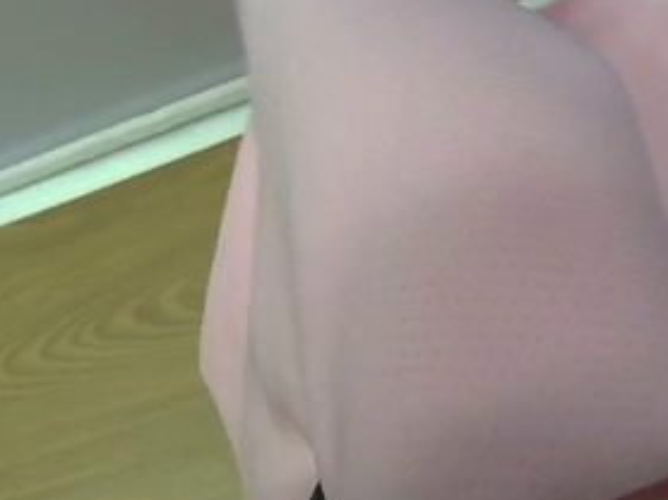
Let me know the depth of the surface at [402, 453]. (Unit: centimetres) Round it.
~10 centimetres
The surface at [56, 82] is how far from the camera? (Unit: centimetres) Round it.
~40 centimetres
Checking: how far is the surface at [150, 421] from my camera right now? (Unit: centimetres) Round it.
~41 centimetres
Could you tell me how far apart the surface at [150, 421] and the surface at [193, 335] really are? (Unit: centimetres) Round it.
~4 centimetres
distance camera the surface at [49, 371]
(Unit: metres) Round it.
~0.43 metres
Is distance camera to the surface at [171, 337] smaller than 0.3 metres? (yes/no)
no
